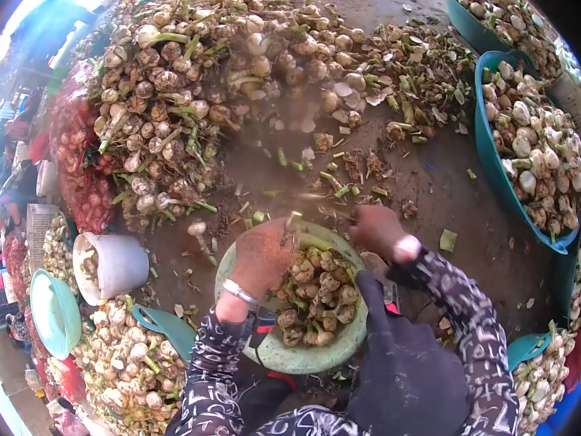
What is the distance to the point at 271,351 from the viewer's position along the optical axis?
1.606ft

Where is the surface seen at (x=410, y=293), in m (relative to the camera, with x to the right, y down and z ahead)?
(0.299, 0.181, 0.474)

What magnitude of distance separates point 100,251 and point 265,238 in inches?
22.58

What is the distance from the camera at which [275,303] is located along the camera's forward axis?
0.564 m

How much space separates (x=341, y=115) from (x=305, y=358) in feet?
2.016

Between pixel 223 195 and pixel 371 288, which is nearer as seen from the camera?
pixel 371 288

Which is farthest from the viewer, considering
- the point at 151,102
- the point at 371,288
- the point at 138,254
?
the point at 138,254

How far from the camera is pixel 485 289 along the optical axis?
429 millimetres

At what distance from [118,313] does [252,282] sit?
19.99 inches

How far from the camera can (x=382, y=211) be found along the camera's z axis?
0.381 meters

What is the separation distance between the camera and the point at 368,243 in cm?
36.1

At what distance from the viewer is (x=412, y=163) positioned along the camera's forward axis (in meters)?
0.494

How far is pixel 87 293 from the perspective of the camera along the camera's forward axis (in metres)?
0.503

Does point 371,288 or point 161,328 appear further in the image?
point 161,328

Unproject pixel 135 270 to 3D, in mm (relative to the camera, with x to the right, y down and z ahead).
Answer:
(-552, 181, 643)

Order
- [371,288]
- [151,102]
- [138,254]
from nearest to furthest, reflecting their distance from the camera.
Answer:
[371,288] < [151,102] < [138,254]

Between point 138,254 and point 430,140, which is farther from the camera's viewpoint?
point 138,254

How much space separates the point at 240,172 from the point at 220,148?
101mm

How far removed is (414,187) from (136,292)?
3.377ft

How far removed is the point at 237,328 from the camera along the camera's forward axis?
28.4 cm

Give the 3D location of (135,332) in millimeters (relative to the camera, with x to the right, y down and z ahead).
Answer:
(-406, 295, 425)

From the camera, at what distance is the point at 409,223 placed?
1.627ft

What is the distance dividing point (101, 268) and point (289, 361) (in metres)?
0.593
